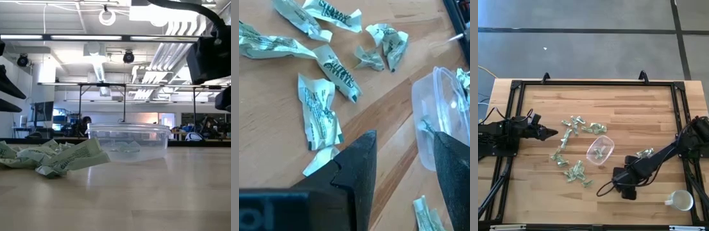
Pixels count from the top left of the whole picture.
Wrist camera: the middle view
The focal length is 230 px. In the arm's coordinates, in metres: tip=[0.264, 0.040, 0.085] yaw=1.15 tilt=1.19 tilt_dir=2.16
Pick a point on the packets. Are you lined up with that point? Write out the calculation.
Packets: pixel (321, 108)
Where the gripper would land, going straight down: (293, 175)
Offset right in the image ~ 0.005 m
Offset up in the image ~ 0.052 m
Image right, in the arm's axes = (cos(yaw), sin(yaw)) = (cos(1.15), sin(1.15)) = (0.408, 0.913)
Image up, in the arm's axes = (-sin(yaw), cos(yaw)) = (-0.913, 0.408)
Move = offset right * image right + offset up * image up = 0.005 * (0.408, 0.913) + 0.052 * (-0.913, 0.408) = (-0.045, 0.026) m
New position = tip + move = (0.264, 0.040) + (-0.045, 0.026) = (0.219, 0.066) m
Distance to move = sqrt((-0.045)**2 + 0.026**2) = 0.052 m
Lined up (within 0.02 m)? 0.052 >= 0.02, so no
